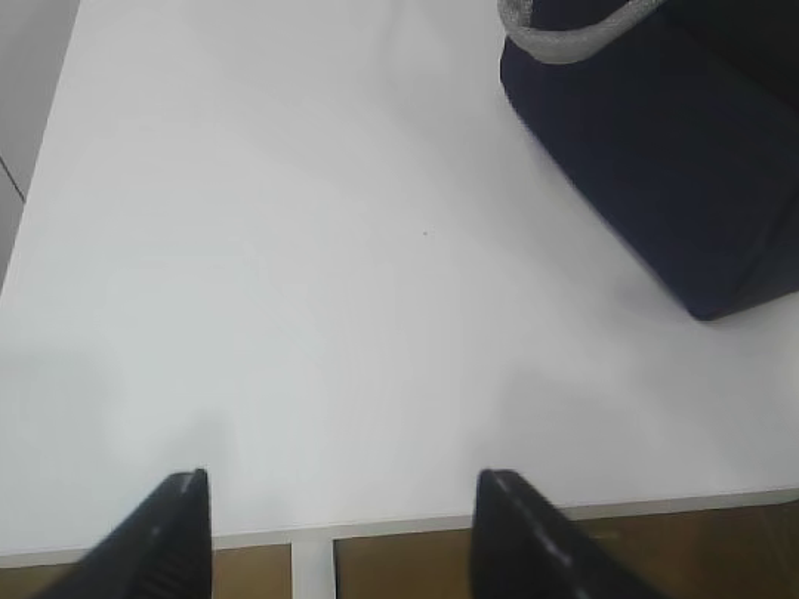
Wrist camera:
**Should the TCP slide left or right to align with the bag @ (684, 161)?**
right

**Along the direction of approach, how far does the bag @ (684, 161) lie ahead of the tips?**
roughly 25.0 centimetres

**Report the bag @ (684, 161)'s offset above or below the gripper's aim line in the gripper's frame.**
up 2.7 centimetres

